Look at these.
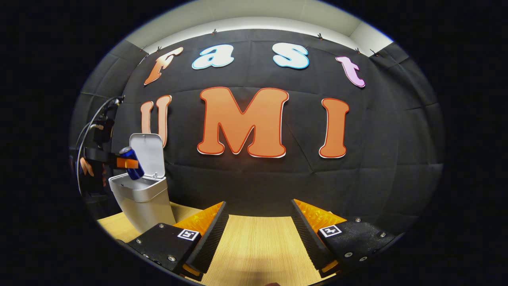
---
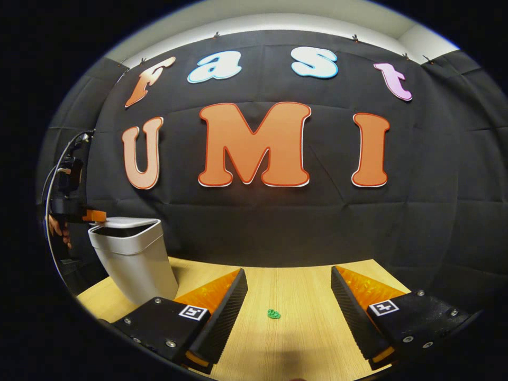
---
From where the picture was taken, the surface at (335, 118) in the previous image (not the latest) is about 48.3 cm away.
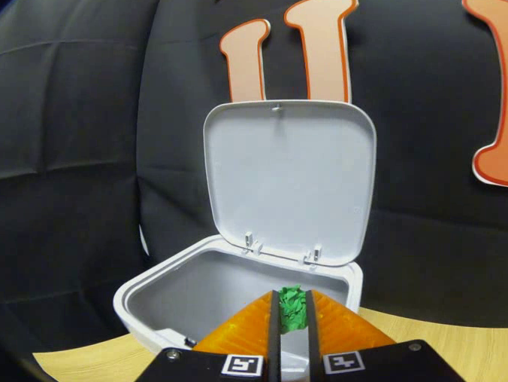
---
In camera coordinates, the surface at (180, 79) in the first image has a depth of 49.8 cm.
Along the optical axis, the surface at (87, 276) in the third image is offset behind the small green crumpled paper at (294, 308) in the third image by 54.9 cm.
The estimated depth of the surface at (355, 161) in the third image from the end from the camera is 50.1 cm.
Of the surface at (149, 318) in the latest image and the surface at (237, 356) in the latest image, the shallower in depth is the surface at (237, 356) in the latest image.
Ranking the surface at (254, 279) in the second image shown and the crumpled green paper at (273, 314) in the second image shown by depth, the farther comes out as the surface at (254, 279) in the second image shown.
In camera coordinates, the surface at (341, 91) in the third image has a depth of 30.3 cm.
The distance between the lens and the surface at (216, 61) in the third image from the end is 49.6 cm.
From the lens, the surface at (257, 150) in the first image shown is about 50.3 cm away.
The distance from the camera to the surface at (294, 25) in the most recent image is 30.5 cm.
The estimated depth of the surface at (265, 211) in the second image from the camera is 56.2 cm.
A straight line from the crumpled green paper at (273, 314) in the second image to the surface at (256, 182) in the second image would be 45.8 cm long.
